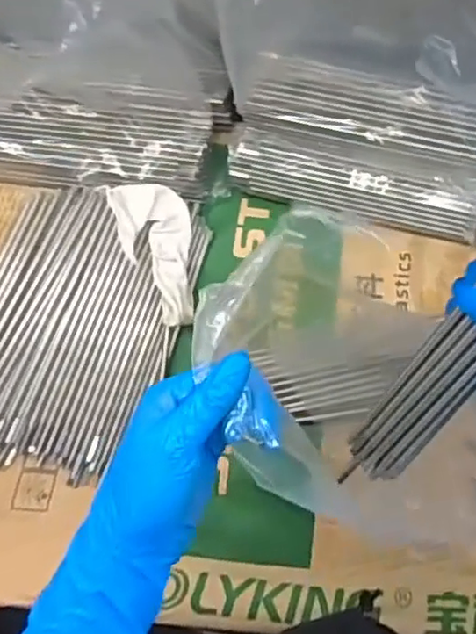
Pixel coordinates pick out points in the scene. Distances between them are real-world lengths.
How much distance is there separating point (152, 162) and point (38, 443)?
1.009 feet

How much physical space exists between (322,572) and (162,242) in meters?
0.365

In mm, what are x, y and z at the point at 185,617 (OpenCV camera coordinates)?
(-38, 258, 607)

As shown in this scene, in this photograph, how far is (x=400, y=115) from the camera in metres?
0.568

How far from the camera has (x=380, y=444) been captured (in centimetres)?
47.5

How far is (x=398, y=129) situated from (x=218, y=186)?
0.766 ft

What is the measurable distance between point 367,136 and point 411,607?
45.3 cm

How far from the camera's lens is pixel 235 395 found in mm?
335

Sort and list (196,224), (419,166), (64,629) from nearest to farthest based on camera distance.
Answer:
(64,629) < (419,166) < (196,224)

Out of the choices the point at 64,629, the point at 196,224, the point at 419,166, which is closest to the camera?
the point at 64,629

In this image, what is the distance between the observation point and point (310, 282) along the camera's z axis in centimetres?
65.7

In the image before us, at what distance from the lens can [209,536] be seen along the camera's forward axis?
64.0 centimetres

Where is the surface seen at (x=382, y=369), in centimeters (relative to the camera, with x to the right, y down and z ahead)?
(12.4, 4.2, 50.7)

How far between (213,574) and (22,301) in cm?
34.2

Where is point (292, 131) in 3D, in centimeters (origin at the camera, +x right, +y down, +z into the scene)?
(5.8, -20.3, 62.0)

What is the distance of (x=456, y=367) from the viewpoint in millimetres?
409

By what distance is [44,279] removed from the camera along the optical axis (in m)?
0.704

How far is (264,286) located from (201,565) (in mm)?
272

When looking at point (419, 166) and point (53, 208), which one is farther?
point (53, 208)

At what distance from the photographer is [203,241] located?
69.0 cm

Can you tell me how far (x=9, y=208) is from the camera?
2.451 ft

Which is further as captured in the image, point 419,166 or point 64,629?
point 419,166
